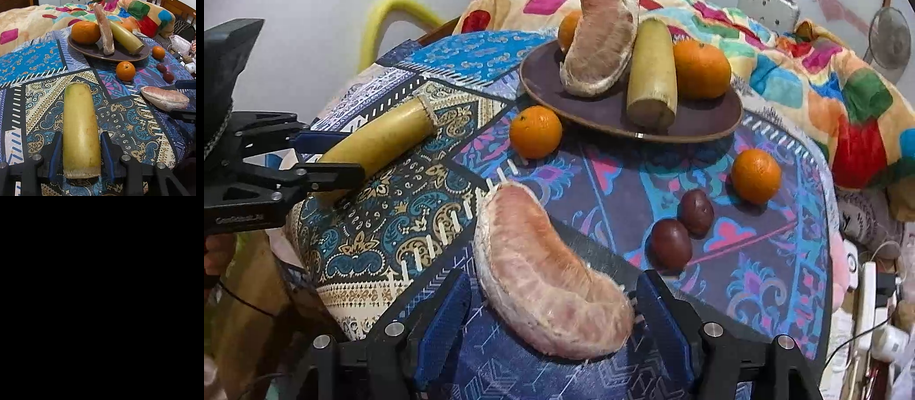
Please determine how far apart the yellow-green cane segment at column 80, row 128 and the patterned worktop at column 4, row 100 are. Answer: 14.8 cm
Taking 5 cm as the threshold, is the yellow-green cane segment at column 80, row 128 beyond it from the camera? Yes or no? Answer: Yes
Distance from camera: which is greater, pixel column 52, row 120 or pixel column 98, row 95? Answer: Pixel column 98, row 95
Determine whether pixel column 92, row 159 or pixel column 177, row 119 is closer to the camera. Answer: Pixel column 92, row 159
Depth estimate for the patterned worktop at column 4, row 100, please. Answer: 15.0 cm
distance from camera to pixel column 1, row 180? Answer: 3.8 cm
